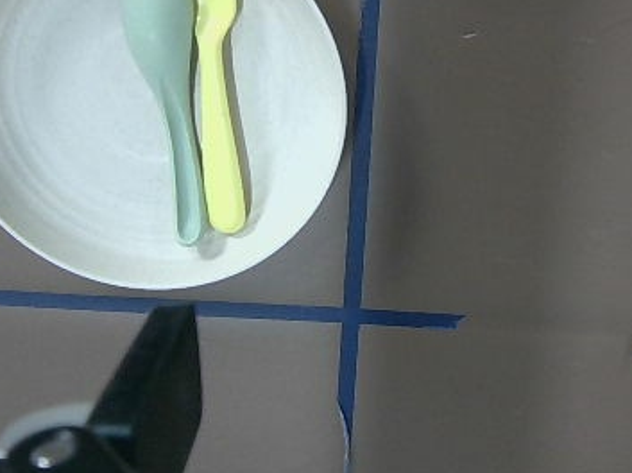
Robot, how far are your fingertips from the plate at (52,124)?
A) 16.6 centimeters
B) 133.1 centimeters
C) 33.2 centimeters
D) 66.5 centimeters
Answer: C
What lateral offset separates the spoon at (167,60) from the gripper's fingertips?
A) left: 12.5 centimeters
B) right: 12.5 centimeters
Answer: A
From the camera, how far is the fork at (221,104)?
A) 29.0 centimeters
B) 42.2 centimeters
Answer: B
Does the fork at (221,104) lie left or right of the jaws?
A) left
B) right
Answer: A
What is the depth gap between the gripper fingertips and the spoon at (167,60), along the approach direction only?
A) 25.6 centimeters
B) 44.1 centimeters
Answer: A
